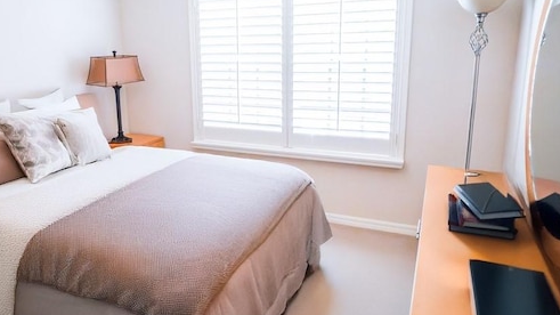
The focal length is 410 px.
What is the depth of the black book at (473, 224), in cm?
154.7
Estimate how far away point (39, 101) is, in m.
3.197
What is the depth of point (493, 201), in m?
1.638
